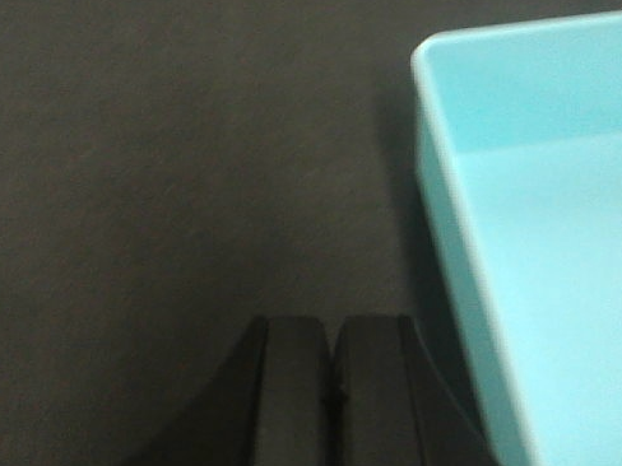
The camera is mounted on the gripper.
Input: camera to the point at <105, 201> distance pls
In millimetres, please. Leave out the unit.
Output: 374
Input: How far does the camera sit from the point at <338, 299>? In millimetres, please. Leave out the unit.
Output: 347
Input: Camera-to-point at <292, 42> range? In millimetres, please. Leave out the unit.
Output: 424
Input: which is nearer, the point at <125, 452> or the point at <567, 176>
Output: point at <125, 452>
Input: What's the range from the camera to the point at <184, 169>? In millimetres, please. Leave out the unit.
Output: 382
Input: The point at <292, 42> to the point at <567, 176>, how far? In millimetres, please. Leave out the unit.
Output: 198
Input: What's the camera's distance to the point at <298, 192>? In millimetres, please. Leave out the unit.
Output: 374
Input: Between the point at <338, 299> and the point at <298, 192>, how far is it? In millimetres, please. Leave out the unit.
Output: 70
